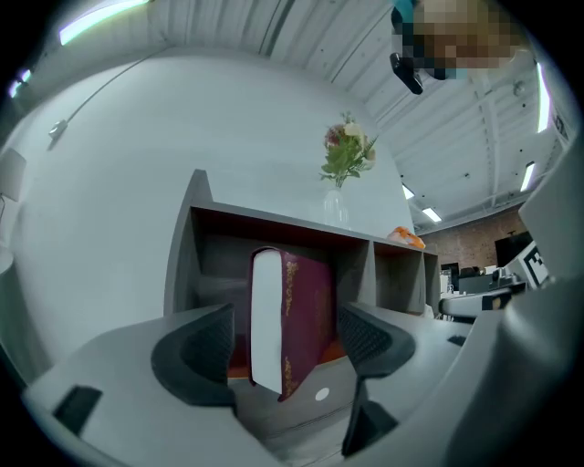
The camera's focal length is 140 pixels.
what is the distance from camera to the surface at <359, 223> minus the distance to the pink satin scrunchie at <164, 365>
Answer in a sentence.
I don't see any pink satin scrunchie in this image.

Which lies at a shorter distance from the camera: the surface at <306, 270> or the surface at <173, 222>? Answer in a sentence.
The surface at <306, 270> is in front.

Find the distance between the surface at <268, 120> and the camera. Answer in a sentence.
It's about 42.3 centimeters away.

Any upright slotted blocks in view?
no

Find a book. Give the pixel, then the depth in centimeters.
<306, 310>, 15.1 centimeters

